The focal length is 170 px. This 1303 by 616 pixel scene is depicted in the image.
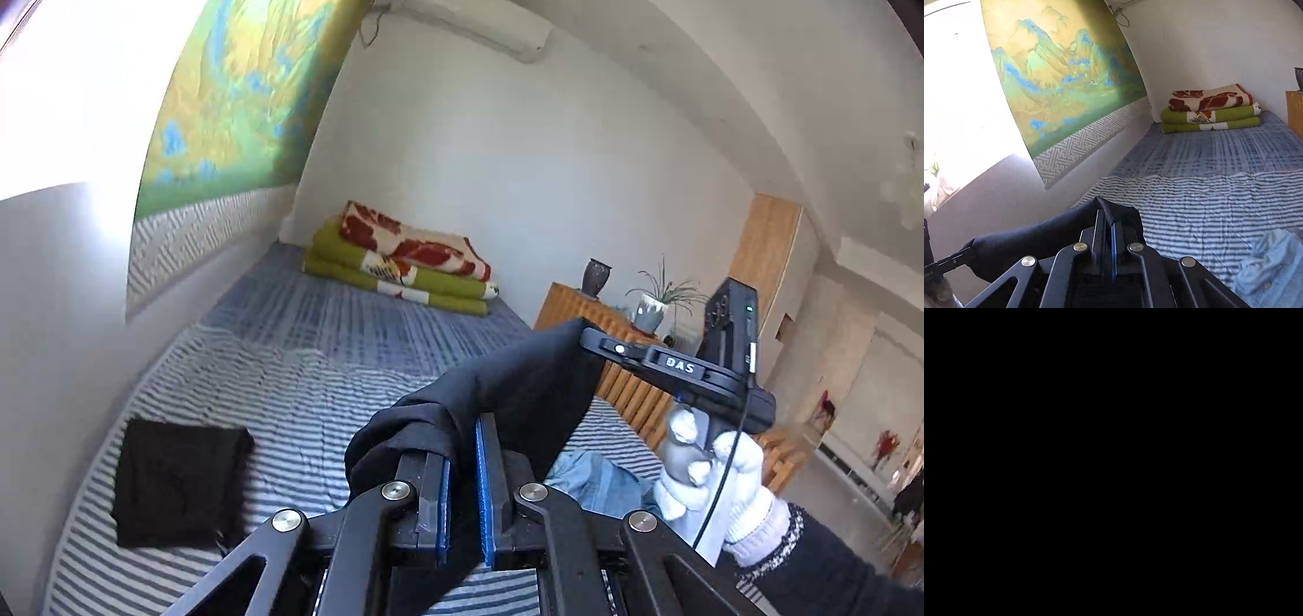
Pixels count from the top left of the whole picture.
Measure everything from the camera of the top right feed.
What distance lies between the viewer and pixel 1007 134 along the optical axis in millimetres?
626

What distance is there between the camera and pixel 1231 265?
0.280m

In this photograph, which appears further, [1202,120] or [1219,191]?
[1202,120]

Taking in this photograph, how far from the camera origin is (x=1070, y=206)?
875 millimetres

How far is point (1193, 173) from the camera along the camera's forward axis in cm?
76.2

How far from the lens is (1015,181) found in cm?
64.1

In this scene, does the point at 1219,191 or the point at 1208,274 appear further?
the point at 1219,191

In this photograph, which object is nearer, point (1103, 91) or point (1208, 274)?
point (1208, 274)

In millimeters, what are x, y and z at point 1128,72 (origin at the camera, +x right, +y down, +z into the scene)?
(149, -780, 1468)

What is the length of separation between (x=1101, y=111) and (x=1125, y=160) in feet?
1.309

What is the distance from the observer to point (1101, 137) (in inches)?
41.69

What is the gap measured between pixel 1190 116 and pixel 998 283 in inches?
55.09

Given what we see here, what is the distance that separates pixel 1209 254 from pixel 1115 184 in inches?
25.19

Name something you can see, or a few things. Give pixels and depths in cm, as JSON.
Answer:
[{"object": "bed", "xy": [1216, 199], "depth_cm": 52.7}]

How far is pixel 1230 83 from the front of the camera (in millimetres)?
1235

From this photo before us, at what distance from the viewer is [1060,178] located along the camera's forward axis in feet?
2.549

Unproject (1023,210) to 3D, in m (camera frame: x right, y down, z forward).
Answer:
(-0.412, 0.251, 0.653)

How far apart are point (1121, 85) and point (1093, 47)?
0.402 m
